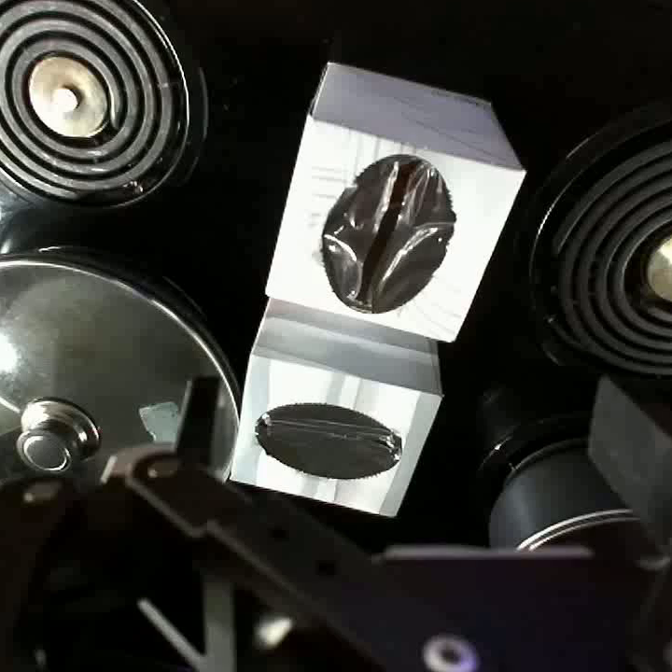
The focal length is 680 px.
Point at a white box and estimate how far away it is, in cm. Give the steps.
Pixel: (379, 118)
Edges: (293, 177), (500, 230)
Apparent size = sqrt((500 - 293)^2 + (230 - 177)^2) = 214 px
Physical size: about 11.0 cm
Distance = focal length * physical size / apparent size = 680 * 11.0 / 214 = 35.0 cm
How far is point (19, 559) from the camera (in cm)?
9.4
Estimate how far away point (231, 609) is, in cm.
9.8
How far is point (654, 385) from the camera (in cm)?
53.8
